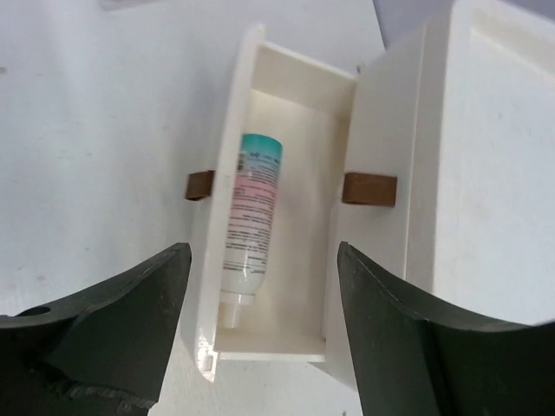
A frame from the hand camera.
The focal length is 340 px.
The straight-line distance between the point at (145, 270) and the teal-pink label seen at (251, 212) is 16.1 cm.
Between the teal-pink label seen at (251, 212) and the point at (422, 122), the one that comes first in depth is the point at (422, 122).
Along the camera's viewing axis, the point at (426, 357) is 6.1 cm out.
The point at (450, 306) is at a depth of 8.2 cm.
Measured in 3D, the distance from the point at (422, 122) to the point at (426, 357) is 18.9 cm.
The depth of the point at (390, 341) is 7.9 cm.
